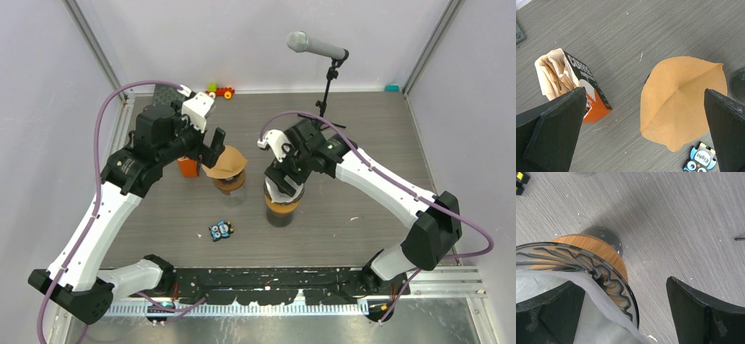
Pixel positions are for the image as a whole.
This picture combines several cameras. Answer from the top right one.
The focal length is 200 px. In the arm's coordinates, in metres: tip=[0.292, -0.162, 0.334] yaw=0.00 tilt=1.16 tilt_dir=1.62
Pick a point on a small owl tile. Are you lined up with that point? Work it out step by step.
Small owl tile: at (700, 159)
Going straight down, the gripper lands at: (654, 105)
Gap right in the picture: about 0.077 m
Gap up in the picture: about -0.089 m
Picture right, in the arm's axes = (cos(yaw), sin(yaw)) = (cos(0.00), sin(0.00)) = (1.000, 0.000)
Picture up, in the arm's axes = (-sin(yaw), cos(yaw)) = (0.000, 1.000)
Move = gap right * picture right + gap up * picture up = 0.077 * (1.000, 0.000) + (-0.089) * (0.000, 1.000) = (0.077, -0.089) m
New position = tip + move = (0.292, -0.162) + (0.077, -0.089) = (0.369, -0.251) m
Length of the move = sqrt(0.077^2 + (-0.089)^2) = 0.118 m
Lined up (within 0.02 m)? 0.118 >= 0.02, so no
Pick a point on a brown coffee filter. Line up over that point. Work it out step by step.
Brown coffee filter: at (678, 99)
Going straight down, the gripper lands at: (654, 105)
Gap right in the picture: about 0.031 m
Gap up in the picture: about 0.013 m
Picture right, in the arm's axes = (cos(yaw), sin(yaw)) = (cos(0.00), sin(0.00)) = (1.000, 0.000)
Picture up, in the arm's axes = (-sin(yaw), cos(yaw)) = (0.000, 1.000)
Move = gap right * picture right + gap up * picture up = 0.031 * (1.000, 0.000) + 0.013 * (0.000, 1.000) = (0.031, 0.013) m
New position = tip + move = (0.292, -0.162) + (0.031, 0.013) = (0.323, -0.149) m
Length of the move = sqrt(0.031^2 + 0.013^2) = 0.034 m
Lined up already (within 0.02 m)? 0.034 >= 0.02, so no
